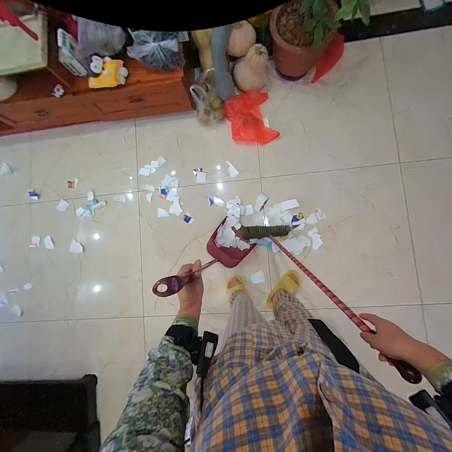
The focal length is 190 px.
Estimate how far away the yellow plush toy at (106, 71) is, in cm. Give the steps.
Opposite edges: (88, 77), (127, 77)
Physical size: about 19.4 cm
Size in the image = 127 - 88 = 39 px
Depth = focal length * physical size / size in the image = 190 * 19.4 / 39 = 94.5 cm
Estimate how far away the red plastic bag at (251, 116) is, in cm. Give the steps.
Opposite edges: (245, 92), (262, 145)
Physical size: about 33.6 cm
Size in the image = sqrt((262 - 245)^2 + (145 - 92)^2) = 56 px
Depth = focal length * physical size / size in the image = 190 * 33.6 / 56 = 114.0 cm
